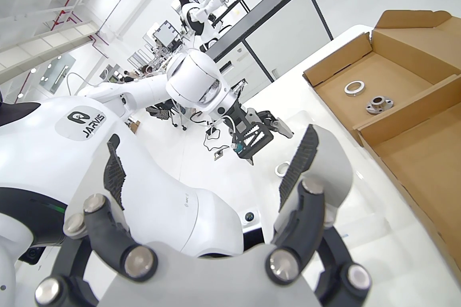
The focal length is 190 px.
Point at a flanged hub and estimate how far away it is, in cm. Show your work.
Location: (379, 105)
Endpoints: (366, 110), (390, 99)
Apparent size = sqrt((390 - 366)**2 + (110 - 99)**2) = 26 px
True size ~ 5.9 cm
Distance = focal length * true size / apparent size = 190 * 5.9 / 26 = 43.1 cm
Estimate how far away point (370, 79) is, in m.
0.51
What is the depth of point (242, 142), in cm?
33.5
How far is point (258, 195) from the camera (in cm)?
53.9
